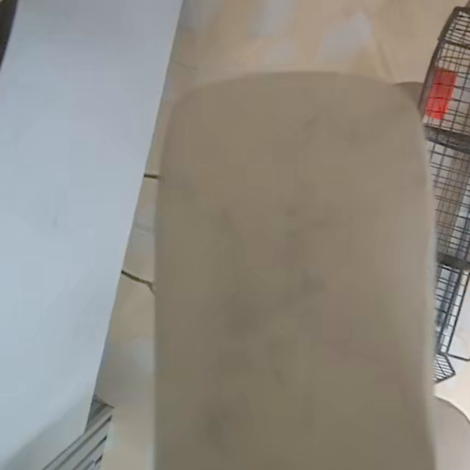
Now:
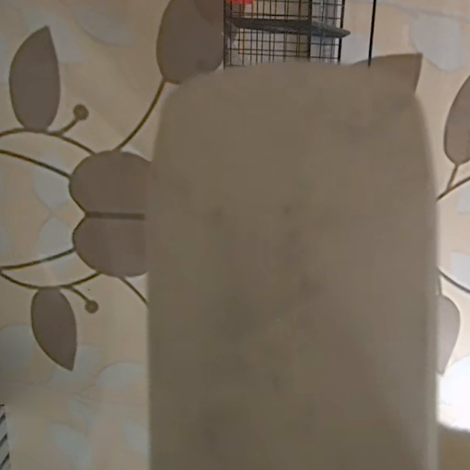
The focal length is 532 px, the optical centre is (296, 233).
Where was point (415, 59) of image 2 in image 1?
out of view
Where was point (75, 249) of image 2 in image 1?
hidden
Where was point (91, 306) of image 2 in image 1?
hidden
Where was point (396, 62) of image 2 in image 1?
out of view
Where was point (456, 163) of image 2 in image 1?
out of view
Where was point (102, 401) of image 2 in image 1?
hidden
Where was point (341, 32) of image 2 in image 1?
out of view
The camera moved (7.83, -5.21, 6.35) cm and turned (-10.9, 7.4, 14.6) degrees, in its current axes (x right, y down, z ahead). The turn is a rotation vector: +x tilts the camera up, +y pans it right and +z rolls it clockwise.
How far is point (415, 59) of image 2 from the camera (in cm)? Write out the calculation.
In image 1: out of view, so can't triangulate
Depth by eye ≈ 61.7 cm
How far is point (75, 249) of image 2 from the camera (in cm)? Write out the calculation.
In image 1: hidden, so can't triangulate
Depth by eye ≈ 66.8 cm
